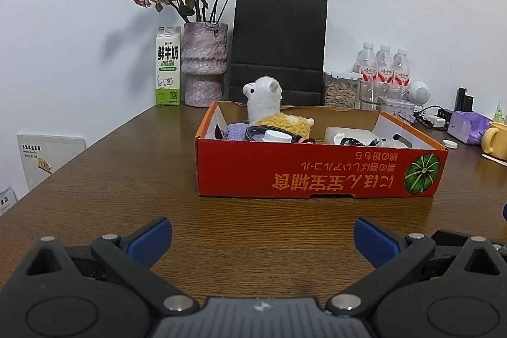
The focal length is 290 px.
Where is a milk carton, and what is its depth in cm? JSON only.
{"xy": [167, 71], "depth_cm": 78.1}
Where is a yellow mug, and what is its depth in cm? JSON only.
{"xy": [501, 143], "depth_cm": 53.0}
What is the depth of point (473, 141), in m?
0.627
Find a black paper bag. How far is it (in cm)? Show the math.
Position in the image: (276, 44)
Opposite edges: (229, 47), (324, 53)
Span in the image = √((324 − 229)² + (53 − 47)²) = 95 px
True span ≈ 26.1 cm
Distance = focal length × true span ÷ span in the image = 290 × 26.1 ÷ 95 = 79.7 cm
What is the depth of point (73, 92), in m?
0.896
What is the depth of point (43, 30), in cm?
80.8
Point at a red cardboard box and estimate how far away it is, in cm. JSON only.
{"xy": [315, 175], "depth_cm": 32.9}
